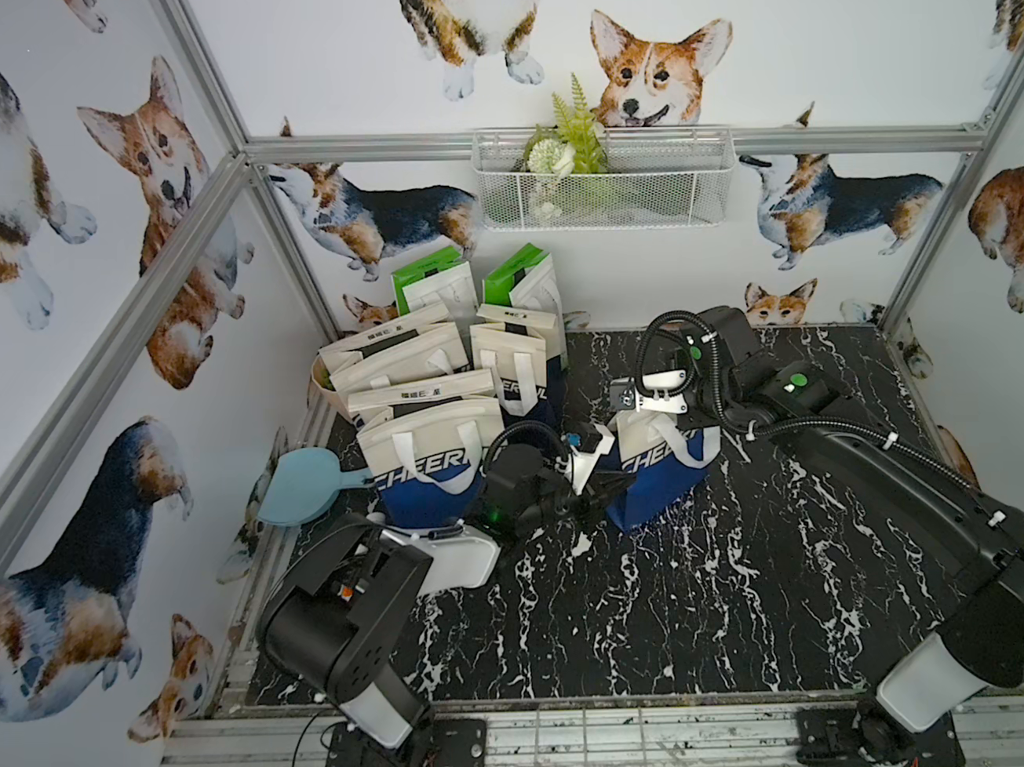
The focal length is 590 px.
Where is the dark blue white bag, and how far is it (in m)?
(508, 345), 0.867 m
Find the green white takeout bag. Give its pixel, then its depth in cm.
(443, 281), 96.5 cm
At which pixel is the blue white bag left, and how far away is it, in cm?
(430, 345), 88.1 cm
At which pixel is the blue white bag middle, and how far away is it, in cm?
(425, 447), 82.4 cm
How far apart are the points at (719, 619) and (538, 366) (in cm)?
45.9
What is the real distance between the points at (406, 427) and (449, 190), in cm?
45.6
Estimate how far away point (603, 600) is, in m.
0.88
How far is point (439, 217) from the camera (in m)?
1.06
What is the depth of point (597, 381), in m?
1.16
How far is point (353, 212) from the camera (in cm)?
104.8
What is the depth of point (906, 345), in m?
1.24
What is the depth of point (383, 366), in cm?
85.6
